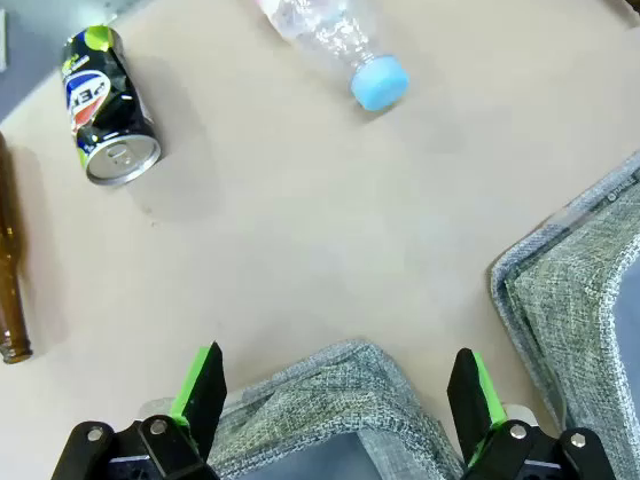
Is the spot at pixel <585, 323> more distant from the camera than 8 centimetres? Yes
Is the blue-capped plastic bottle at <327, 29> more distant from the camera than 43 centimetres? No
Is the spot at pixel <445, 274> more distant from the camera than 10 centimetres? Yes
Is the spot at pixel <279, 465> more distant from the camera than 10 centimetres? Yes
Is the spot at pixel <9, 163> more distant from the camera than 18 centimetres? Yes
